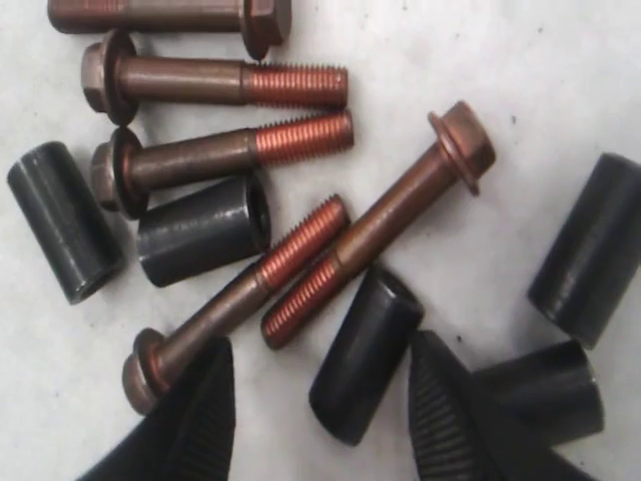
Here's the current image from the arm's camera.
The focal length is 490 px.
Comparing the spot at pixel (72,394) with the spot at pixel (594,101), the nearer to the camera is the spot at pixel (594,101).
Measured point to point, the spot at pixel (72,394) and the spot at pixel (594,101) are 16.3 cm apart.
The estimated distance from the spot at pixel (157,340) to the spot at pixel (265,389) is 3.3 cm.
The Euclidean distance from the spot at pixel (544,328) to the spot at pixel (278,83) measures 9.1 cm.
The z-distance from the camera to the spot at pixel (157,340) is 13.8 cm.
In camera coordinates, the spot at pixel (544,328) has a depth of 12.6 cm.
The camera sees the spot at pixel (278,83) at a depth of 12.1 cm.
